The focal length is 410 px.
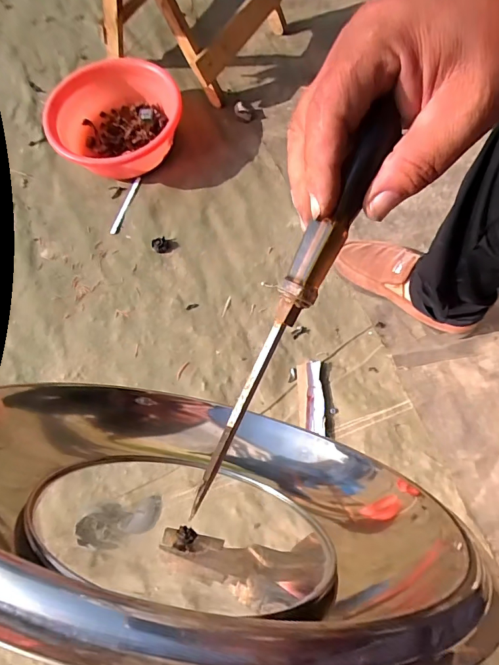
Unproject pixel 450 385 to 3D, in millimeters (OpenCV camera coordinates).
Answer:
(325, 87, 673)

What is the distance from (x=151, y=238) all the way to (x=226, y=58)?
0.45 meters

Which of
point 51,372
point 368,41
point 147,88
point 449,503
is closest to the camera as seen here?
point 368,41

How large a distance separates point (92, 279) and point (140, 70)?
1.337ft

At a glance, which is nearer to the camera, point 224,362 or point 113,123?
point 224,362

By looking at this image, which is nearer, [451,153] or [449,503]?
[451,153]

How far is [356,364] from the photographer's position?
2.242 ft

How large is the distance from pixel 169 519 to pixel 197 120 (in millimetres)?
777

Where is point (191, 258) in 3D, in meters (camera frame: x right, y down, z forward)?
(-0.108, -0.137, 0.770)

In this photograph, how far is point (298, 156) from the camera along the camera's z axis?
214 mm

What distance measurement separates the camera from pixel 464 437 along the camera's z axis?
644 mm

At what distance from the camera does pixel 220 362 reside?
70.7 centimetres

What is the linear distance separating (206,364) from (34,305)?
13.16 inches

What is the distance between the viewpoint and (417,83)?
0.18m

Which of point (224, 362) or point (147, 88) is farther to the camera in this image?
point (147, 88)

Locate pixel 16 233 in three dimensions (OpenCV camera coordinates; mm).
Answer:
(-457, -195, 812)

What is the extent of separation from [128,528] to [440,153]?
1.986 ft

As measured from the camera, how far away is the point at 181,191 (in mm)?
828

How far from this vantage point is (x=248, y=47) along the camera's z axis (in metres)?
0.98

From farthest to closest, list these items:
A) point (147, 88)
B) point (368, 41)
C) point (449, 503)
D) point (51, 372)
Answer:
point (147, 88) → point (51, 372) → point (449, 503) → point (368, 41)

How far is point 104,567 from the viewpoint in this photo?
0.56m

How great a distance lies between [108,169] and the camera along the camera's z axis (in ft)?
2.49

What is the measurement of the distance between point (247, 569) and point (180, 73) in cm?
97.9
